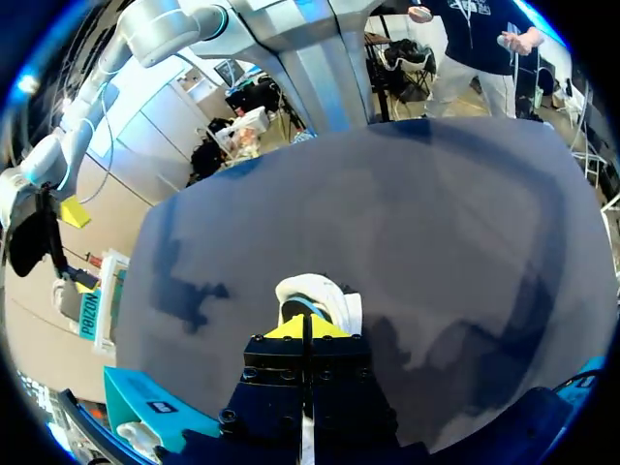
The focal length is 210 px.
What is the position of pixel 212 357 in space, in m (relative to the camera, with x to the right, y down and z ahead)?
(-0.182, 0.229, 0.309)

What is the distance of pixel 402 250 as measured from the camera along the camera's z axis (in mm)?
279

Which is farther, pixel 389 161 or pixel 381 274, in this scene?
pixel 389 161

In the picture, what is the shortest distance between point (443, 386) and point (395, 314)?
5.18 inches

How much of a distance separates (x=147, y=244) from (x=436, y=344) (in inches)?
34.81

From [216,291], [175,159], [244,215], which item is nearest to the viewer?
[216,291]

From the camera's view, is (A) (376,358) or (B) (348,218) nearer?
(A) (376,358)

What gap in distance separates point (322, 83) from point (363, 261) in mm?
613

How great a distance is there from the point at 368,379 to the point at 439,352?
222 millimetres

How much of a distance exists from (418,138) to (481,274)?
305 mm

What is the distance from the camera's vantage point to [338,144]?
431mm

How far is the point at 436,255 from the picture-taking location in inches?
10.05

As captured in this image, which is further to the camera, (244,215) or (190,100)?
(190,100)

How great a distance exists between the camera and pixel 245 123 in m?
1.995

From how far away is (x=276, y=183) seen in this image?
0.445 meters

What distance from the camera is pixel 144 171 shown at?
5.174 ft

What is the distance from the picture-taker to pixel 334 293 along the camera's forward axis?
197 mm

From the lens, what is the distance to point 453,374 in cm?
17.1

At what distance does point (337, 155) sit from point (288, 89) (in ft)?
1.559

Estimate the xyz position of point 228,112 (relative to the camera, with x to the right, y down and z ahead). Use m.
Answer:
(-1.156, -1.788, 2.389)

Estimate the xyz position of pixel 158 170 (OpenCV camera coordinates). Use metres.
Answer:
(-1.675, -0.739, 1.747)

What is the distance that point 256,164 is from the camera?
0.516 m

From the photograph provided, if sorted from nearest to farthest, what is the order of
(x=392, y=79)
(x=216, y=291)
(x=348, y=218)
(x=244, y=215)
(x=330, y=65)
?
(x=348, y=218) → (x=216, y=291) → (x=244, y=215) → (x=330, y=65) → (x=392, y=79)
